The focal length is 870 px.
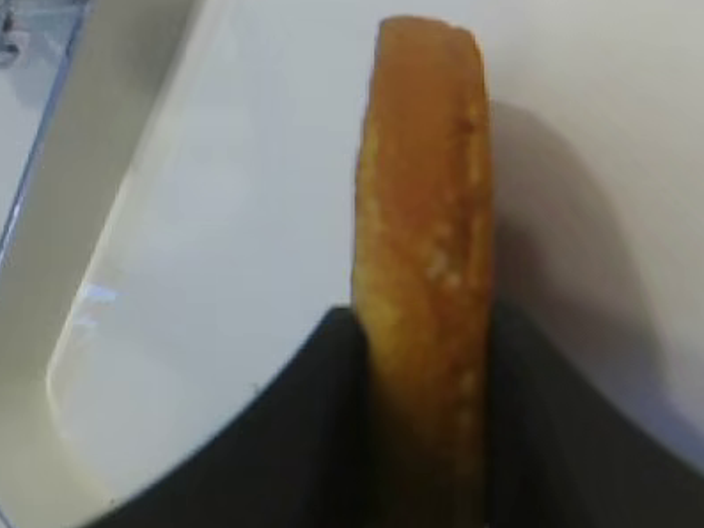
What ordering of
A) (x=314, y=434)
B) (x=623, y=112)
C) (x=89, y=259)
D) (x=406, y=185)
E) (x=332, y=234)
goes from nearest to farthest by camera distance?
(x=314, y=434)
(x=406, y=185)
(x=623, y=112)
(x=332, y=234)
(x=89, y=259)

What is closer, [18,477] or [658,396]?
[658,396]

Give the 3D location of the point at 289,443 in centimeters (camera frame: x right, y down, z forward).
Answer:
(-0.6, 1.7, 8.2)

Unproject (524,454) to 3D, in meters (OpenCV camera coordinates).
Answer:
(0.017, 0.019, 0.088)

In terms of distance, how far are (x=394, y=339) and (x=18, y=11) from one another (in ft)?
0.495

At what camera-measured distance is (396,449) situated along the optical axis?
10.9 centimetres

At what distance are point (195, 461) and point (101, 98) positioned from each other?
0.178 metres

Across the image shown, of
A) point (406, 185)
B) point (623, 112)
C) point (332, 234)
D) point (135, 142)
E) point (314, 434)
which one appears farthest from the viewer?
point (135, 142)

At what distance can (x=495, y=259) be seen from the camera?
0.614ft

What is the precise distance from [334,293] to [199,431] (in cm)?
6.7

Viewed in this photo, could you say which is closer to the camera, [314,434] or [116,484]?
[314,434]

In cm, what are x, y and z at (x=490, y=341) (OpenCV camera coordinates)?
(1.7, 0.9, 10.6)

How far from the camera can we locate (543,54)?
0.172 m

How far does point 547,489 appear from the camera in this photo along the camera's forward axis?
74mm

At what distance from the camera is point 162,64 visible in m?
0.238

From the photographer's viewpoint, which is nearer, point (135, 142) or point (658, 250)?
point (658, 250)

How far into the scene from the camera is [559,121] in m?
0.173

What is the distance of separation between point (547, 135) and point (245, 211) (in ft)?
0.289

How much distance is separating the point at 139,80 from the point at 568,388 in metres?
0.180

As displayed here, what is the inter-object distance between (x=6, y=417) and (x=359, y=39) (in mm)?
178

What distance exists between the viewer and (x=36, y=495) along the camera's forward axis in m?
0.283

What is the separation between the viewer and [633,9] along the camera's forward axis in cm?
16.0

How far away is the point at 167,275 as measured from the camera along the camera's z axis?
252mm
